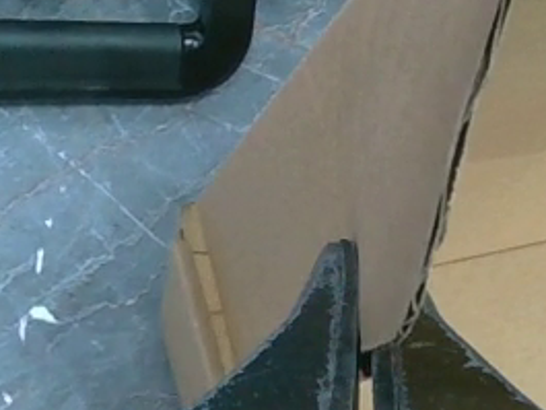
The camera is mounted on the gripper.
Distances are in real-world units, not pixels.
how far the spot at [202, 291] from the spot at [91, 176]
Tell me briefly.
Just about 3.7in.
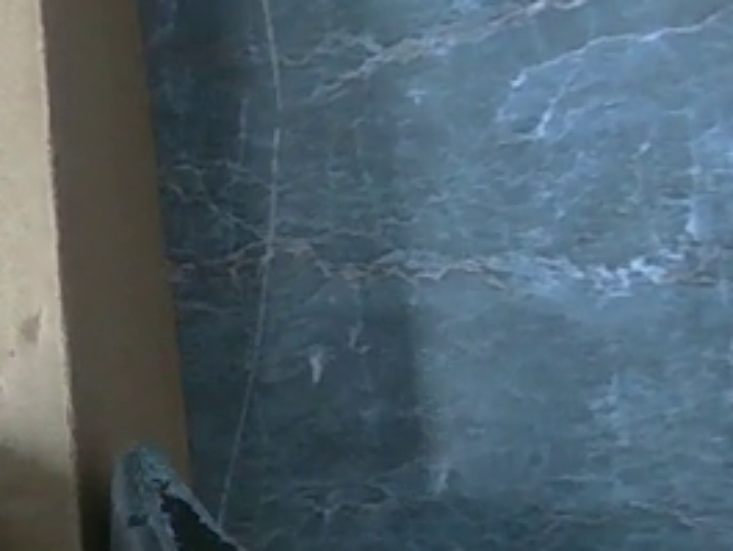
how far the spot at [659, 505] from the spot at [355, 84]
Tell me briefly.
Just about 3.1in.
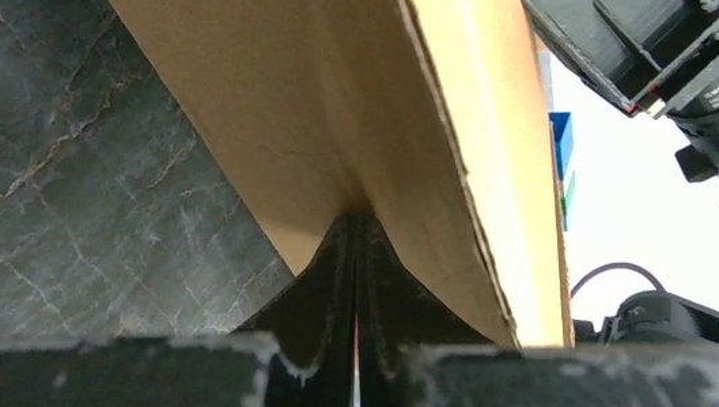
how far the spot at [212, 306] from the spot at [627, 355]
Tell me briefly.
Just about 6.5in.
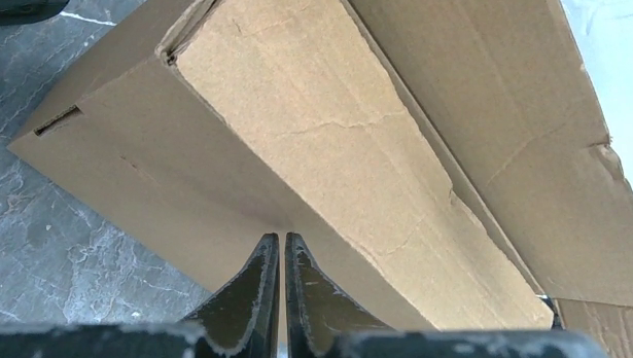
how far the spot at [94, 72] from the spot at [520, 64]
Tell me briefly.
Just about 5.7in.
